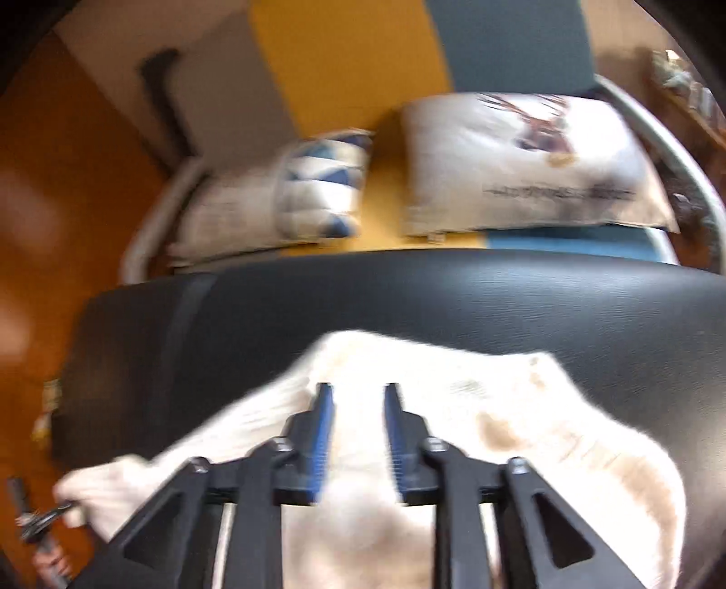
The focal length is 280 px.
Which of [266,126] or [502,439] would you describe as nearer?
[502,439]

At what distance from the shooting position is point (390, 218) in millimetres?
446

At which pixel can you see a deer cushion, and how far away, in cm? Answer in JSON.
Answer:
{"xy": [536, 158], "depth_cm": 30.8}

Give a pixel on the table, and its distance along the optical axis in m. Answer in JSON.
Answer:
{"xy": [453, 298], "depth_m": 0.187}

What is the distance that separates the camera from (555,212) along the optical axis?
331 millimetres

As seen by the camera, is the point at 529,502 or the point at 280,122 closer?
the point at 529,502

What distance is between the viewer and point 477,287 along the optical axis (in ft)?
0.606

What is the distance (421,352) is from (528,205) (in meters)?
0.336

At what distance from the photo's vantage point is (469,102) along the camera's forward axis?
0.342 m

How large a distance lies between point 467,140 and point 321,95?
1.128 feet

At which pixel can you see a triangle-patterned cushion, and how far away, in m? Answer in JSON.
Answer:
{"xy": [317, 185], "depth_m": 0.430}

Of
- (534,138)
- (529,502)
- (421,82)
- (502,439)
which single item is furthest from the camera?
(421,82)

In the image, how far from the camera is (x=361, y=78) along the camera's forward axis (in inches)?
16.84

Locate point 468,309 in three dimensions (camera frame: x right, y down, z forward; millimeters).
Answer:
(75, -2, 180)

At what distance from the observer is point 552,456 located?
0.111 meters

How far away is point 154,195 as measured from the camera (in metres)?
0.868

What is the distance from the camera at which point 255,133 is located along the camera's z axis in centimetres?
55.2

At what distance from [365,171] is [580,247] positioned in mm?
421

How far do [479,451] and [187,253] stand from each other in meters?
0.678

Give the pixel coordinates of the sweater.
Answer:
(521,407)

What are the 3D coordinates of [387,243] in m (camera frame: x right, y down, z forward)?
(0.045, -0.108, 0.425)
